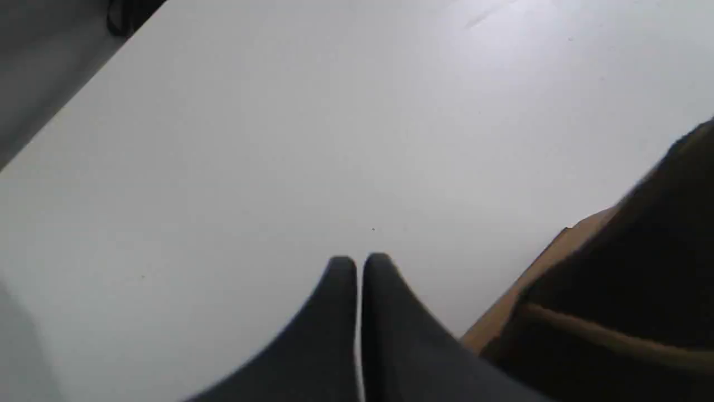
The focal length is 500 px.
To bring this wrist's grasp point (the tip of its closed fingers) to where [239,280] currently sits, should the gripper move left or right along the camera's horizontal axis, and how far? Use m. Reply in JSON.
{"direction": "left", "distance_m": 0.095}

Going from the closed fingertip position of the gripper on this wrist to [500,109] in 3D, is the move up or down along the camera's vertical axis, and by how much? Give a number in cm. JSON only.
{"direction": "up", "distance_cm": 8.7}

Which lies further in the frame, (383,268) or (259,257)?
(259,257)

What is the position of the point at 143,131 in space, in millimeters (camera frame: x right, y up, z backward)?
(-194, 38, -471)

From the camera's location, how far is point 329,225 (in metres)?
0.432

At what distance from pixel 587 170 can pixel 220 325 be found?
33.8cm

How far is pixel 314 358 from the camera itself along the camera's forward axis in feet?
0.238

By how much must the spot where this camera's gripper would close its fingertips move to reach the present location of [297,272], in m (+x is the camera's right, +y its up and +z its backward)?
(-0.046, -0.055, -0.297)

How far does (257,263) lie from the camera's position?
42.3 centimetres

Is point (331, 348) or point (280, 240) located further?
point (280, 240)

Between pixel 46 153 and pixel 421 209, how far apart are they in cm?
34.7

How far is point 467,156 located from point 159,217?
10.91 inches

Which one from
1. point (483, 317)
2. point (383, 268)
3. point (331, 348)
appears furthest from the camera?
point (483, 317)

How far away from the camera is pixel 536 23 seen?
49.9 centimetres

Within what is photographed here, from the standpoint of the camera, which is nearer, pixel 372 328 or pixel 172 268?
pixel 372 328

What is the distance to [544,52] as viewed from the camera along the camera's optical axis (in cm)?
48.6

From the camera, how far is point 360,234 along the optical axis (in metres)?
0.428

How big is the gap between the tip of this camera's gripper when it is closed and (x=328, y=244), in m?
0.307

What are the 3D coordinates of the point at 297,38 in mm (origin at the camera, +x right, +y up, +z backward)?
(-54, 133, -503)

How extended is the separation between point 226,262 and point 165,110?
161 millimetres

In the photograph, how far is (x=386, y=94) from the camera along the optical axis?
1.561 feet

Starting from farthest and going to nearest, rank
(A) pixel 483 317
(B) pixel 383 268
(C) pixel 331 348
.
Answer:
(A) pixel 483 317
(B) pixel 383 268
(C) pixel 331 348

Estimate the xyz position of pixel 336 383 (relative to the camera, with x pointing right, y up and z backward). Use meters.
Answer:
(-0.002, -0.027, -0.065)

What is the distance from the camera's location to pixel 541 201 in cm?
43.3

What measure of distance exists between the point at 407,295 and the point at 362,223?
0.337 m

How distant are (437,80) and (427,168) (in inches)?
3.62

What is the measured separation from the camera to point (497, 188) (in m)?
0.439
